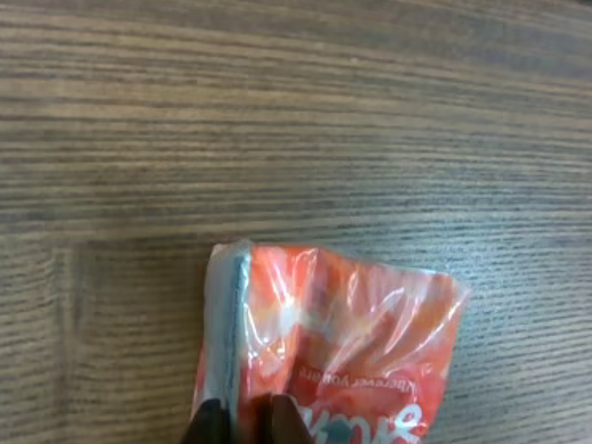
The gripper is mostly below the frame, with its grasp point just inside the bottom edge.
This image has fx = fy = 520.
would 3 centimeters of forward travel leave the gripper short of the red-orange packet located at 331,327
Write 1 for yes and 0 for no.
0

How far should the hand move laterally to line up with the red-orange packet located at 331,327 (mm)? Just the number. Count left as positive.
-17

